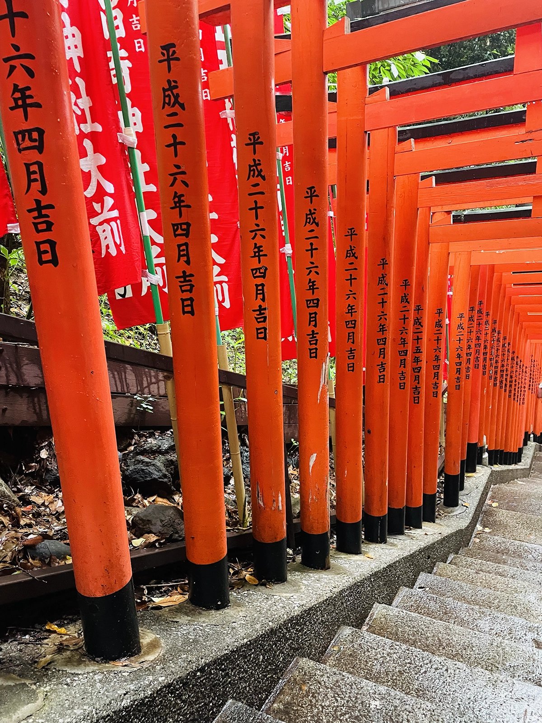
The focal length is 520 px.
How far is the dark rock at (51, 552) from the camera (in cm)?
271.7
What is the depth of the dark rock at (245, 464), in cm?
529.9
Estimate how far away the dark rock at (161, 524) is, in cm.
316.2
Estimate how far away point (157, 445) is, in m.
4.38
